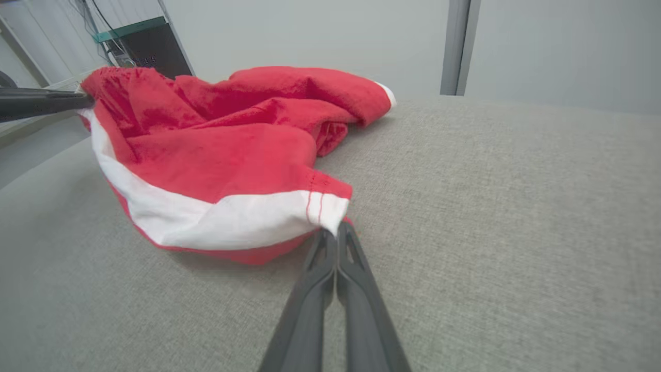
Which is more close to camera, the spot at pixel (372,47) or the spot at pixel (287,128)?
the spot at pixel (287,128)

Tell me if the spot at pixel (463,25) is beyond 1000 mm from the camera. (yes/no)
no

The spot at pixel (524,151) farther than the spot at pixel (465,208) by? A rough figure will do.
approximately 40 mm

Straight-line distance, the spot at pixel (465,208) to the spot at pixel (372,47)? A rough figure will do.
approximately 635 mm

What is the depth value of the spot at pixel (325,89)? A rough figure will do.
approximately 220 mm

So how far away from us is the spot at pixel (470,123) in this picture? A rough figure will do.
approximately 252 mm

